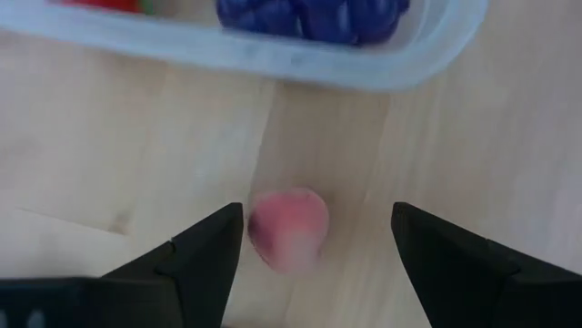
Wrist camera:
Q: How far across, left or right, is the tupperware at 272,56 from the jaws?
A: left 1.5 cm
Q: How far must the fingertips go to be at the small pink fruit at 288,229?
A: 1.3 cm
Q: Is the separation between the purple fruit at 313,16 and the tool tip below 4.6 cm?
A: no
